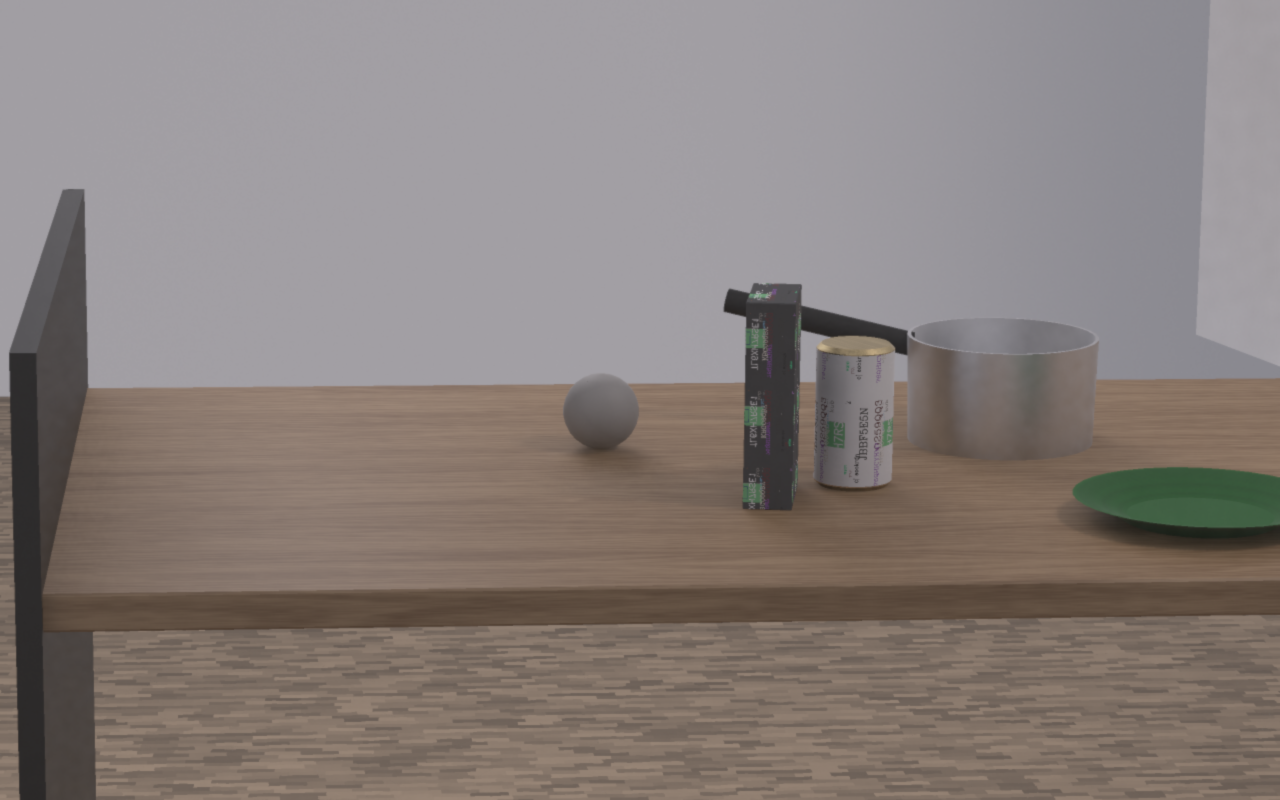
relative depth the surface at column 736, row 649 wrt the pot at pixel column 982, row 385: 2.68 metres
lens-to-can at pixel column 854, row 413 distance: 3.20 metres
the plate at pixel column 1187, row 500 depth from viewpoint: 3.18 metres
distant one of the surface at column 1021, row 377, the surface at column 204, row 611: the surface at column 1021, row 377
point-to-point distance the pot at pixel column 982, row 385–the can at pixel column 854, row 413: 0.18 metres
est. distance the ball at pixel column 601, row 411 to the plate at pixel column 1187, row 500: 0.52 metres
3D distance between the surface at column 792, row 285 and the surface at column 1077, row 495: 0.30 metres
